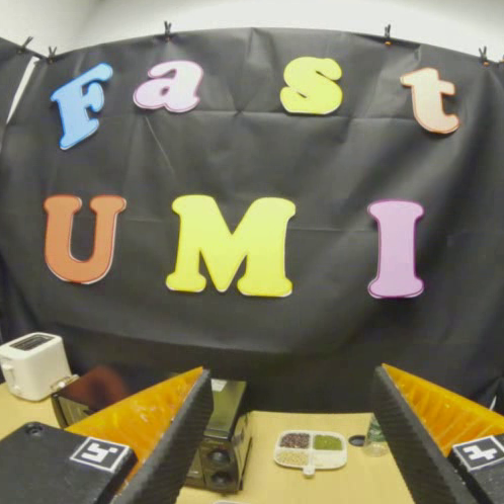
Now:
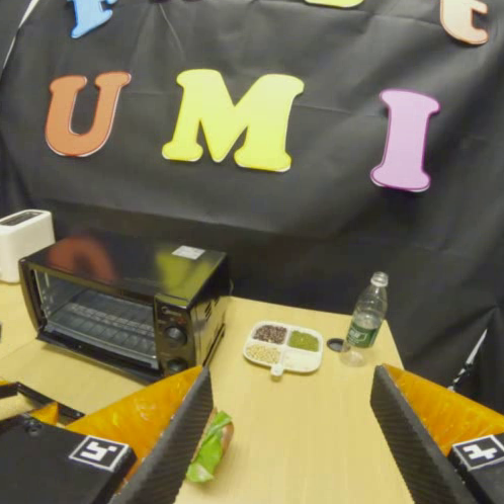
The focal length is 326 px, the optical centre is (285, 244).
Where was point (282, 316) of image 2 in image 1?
[303, 423]
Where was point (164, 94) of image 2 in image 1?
[161, 222]
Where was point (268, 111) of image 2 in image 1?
[265, 238]
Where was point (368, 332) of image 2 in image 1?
hidden
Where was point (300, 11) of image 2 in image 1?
[283, 123]
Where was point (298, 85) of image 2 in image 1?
[290, 207]
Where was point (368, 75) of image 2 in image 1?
[355, 187]
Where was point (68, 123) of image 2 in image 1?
[67, 248]
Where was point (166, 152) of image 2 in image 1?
[170, 283]
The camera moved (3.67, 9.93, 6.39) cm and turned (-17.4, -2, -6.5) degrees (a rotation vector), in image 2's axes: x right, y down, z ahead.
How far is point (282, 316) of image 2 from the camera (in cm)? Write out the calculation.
Same point in image 1: (303, 423)
Lens distortion: too large to triangulate
Depth by eye ≈ 77.6 cm
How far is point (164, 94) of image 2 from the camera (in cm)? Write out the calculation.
Same point in image 1: (161, 222)
Lens distortion: too large to triangulate
Depth by eye ≈ 76.7 cm
